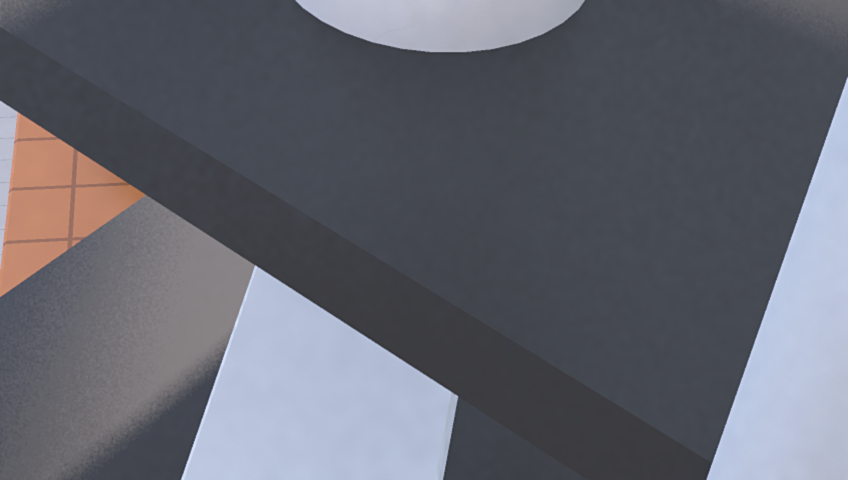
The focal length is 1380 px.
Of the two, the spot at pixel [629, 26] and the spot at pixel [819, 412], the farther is the spot at pixel [629, 26].
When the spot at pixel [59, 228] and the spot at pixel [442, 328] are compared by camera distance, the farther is the spot at pixel [59, 228].
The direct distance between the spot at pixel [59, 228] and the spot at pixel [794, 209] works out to 54 cm.
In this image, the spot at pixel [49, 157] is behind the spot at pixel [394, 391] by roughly 38 cm.
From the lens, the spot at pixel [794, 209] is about 20 cm away.
